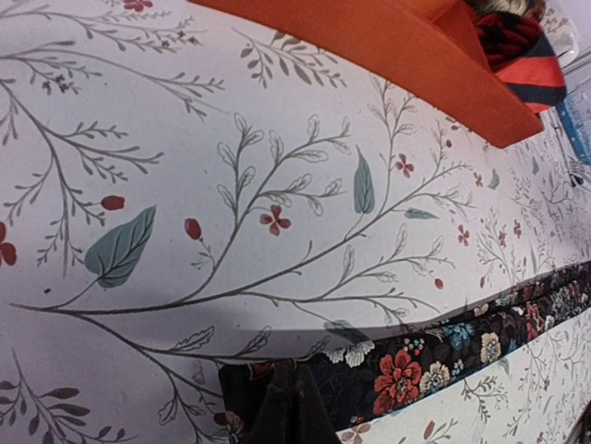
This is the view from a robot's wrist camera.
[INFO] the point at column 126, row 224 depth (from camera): 100 millimetres
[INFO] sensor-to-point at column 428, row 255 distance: 161 millimetres
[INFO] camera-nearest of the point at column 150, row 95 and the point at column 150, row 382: the point at column 150, row 382
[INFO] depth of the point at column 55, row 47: 97 millimetres
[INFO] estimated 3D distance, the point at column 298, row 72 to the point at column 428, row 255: 119 millimetres
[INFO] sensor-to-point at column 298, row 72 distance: 150 millimetres
